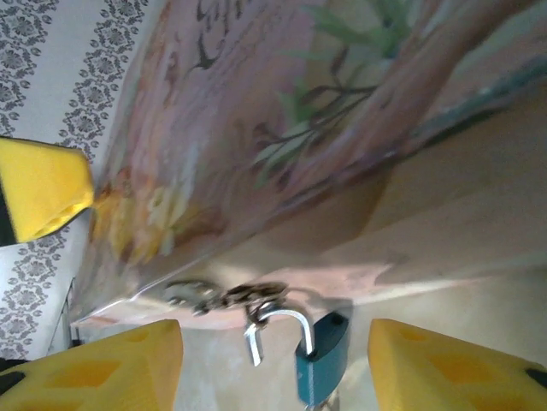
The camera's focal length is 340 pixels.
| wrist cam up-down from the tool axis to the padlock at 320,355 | down 19 millimetres |
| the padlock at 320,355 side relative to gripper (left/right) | right |
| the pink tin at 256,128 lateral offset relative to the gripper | left 4 millimetres |
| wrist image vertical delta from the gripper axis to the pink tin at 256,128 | up 58 millimetres |
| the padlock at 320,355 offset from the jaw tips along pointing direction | 10 millimetres |
